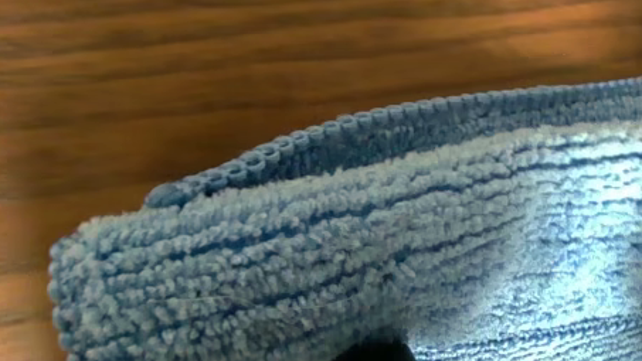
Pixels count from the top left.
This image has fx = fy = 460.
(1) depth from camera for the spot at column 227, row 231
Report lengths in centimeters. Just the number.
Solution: 7.7
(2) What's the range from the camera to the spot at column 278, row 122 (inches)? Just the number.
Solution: 3.5
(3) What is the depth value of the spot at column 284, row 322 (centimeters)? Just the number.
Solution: 7.8
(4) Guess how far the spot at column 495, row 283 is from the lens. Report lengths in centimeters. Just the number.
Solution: 8.6
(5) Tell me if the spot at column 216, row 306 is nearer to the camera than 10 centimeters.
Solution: Yep
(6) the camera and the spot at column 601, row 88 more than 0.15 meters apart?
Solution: Nope
